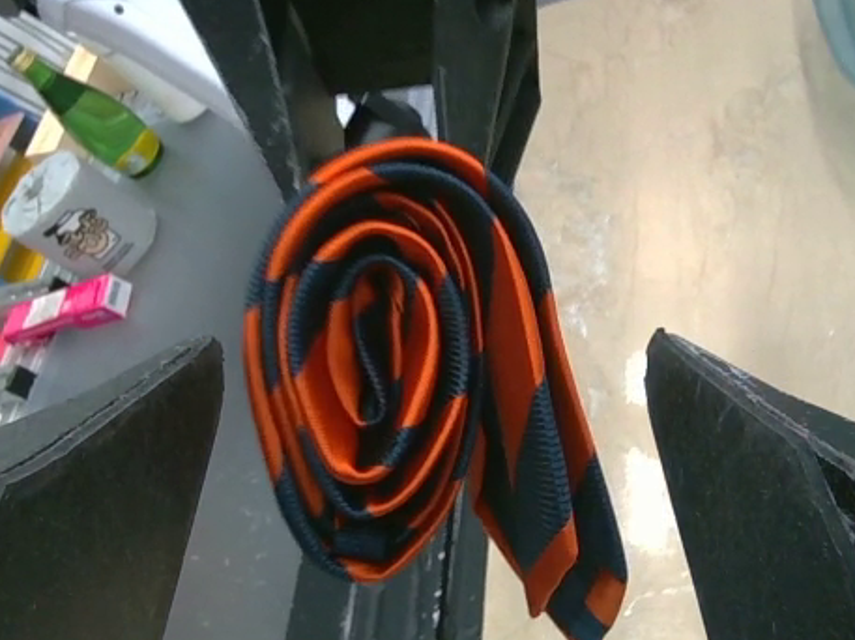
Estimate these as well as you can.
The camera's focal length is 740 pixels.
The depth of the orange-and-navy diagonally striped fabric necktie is 15cm.
